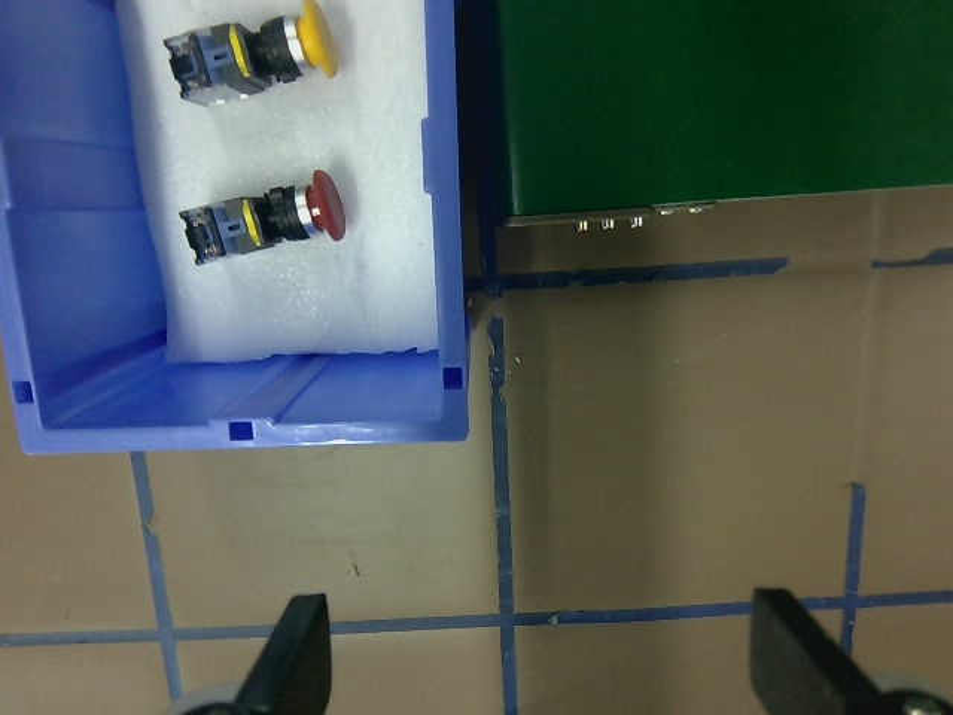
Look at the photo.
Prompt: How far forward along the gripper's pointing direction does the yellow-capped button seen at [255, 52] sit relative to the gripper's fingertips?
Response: approx. 8.2 inches

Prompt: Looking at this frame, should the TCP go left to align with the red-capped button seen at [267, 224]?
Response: yep

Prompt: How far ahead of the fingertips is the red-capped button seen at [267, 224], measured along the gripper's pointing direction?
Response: approx. 8.5 inches

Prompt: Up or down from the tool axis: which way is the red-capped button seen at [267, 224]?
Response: up

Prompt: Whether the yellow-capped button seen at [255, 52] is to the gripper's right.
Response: nope

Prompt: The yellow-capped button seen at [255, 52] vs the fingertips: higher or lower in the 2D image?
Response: higher

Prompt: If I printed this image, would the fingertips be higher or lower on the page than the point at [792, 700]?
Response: higher

